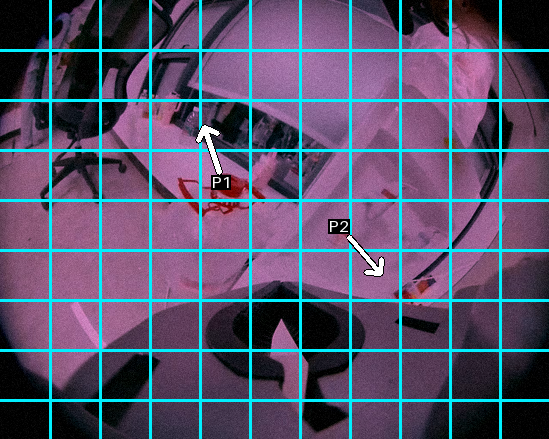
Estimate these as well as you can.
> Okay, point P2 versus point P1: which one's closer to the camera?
Point P2 is closest.
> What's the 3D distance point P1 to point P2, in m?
Roughly 1.46 m in a straight line.
